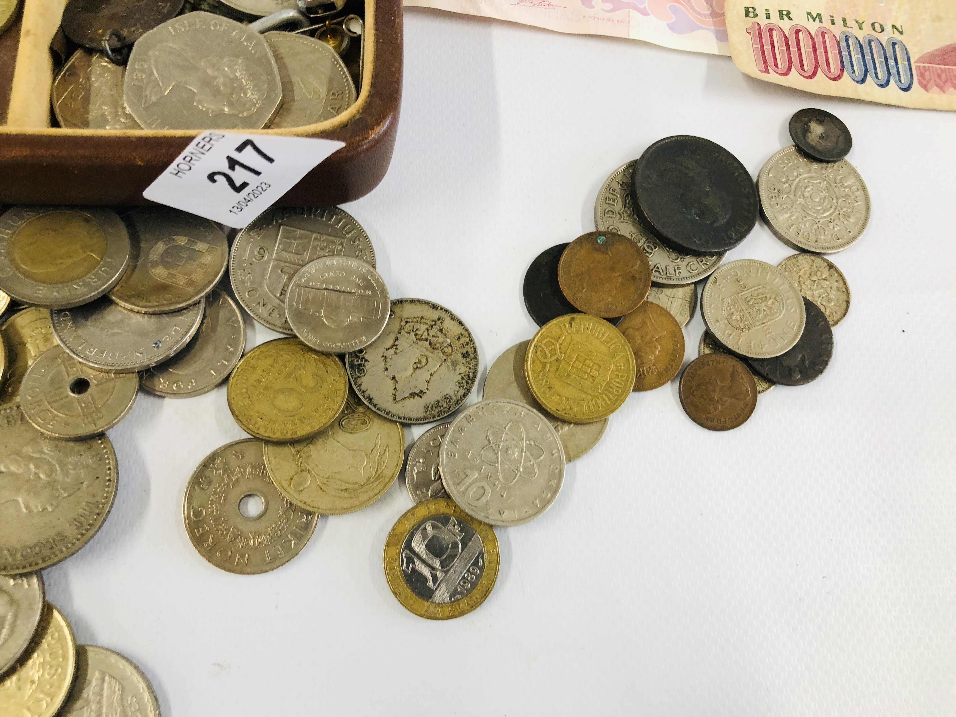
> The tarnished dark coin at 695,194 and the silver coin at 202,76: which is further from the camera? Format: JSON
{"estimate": "tarnished dark coin"}
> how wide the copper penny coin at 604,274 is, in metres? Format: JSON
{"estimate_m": 0.021}
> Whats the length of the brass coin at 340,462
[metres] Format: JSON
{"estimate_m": 0.028}
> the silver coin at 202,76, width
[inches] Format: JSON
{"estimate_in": 1.2}
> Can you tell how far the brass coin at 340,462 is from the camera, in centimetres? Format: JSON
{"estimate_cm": 15.1}
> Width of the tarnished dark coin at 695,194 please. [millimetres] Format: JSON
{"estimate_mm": 31}
